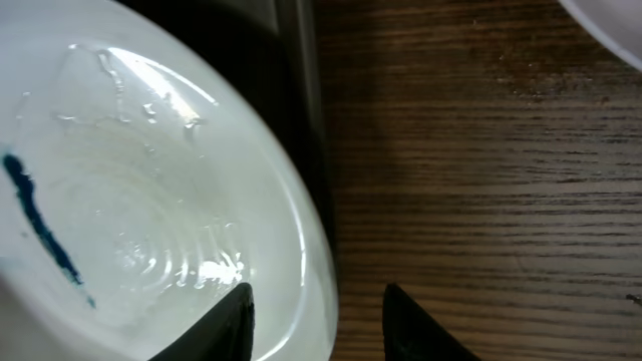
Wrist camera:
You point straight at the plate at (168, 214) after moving 58 millimeters to the left and 7 millimeters up.
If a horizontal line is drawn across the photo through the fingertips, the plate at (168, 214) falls above it.
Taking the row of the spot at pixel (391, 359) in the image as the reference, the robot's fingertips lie above it.
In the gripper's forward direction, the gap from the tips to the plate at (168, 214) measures 36 millimeters.
